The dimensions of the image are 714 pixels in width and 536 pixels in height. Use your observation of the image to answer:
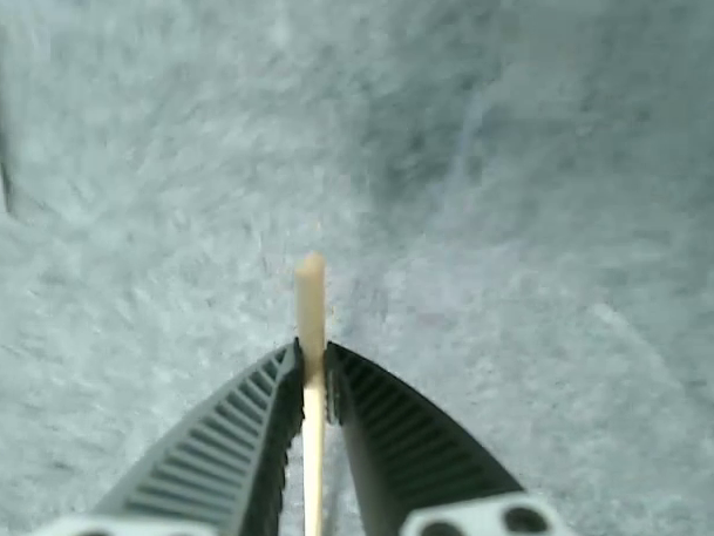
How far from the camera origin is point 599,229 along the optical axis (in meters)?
0.171

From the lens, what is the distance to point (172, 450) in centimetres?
9.0

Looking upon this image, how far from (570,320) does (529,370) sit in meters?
0.023

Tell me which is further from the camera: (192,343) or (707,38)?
(192,343)

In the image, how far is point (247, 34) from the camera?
0.158 meters

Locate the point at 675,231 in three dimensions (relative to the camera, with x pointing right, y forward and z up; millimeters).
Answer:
(101, 170, 12)

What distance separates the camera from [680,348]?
7.21 inches

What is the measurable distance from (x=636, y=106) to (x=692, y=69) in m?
0.018

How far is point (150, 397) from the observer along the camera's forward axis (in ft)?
0.668

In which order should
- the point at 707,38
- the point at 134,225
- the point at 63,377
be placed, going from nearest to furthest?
the point at 707,38, the point at 134,225, the point at 63,377

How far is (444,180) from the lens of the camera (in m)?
0.169

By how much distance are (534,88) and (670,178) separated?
0.051 m

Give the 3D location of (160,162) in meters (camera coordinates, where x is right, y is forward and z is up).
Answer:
(-0.065, 0.173, 0.035)

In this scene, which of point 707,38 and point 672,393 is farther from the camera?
point 672,393

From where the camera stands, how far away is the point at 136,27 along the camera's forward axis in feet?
0.524

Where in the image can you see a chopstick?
[310,293]

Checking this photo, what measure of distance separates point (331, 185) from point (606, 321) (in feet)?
0.340

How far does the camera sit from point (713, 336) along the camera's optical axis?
0.594ft
